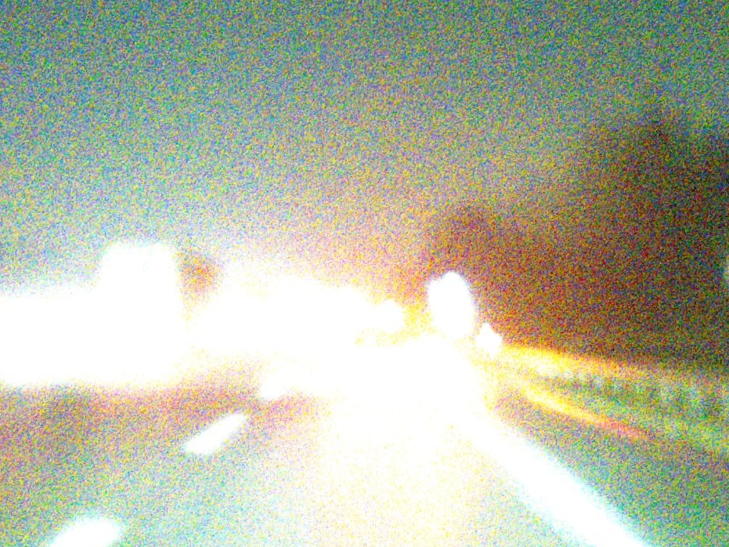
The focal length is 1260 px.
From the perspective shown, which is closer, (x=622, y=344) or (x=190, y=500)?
(x=190, y=500)

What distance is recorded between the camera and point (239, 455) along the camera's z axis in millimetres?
14962

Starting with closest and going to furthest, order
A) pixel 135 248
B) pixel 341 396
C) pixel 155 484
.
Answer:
pixel 155 484 → pixel 341 396 → pixel 135 248

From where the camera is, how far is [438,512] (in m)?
10.3

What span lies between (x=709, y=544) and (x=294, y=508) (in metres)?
3.32

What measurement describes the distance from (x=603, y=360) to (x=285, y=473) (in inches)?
1153

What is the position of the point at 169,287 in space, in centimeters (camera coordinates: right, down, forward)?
(-686, 49, 4451)

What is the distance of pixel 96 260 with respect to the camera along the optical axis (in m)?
44.2

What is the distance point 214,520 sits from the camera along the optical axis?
9813 mm

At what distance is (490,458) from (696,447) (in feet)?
14.2

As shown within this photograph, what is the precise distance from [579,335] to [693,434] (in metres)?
23.3

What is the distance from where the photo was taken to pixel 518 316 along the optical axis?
261 ft

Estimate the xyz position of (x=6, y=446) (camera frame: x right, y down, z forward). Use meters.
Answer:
(-4.23, 1.94, 14.93)

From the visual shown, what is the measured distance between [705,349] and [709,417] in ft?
10.1

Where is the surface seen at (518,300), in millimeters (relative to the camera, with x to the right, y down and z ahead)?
(9731, 1608, 79520)

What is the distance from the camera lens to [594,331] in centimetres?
4091

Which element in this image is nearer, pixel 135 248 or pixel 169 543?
pixel 169 543

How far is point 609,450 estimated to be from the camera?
15.2 metres

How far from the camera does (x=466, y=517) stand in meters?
10.1

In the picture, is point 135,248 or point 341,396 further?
point 135,248

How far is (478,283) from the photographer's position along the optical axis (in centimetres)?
7974

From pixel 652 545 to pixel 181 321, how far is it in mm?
36805

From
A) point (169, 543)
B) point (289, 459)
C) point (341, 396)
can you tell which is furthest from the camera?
point (341, 396)
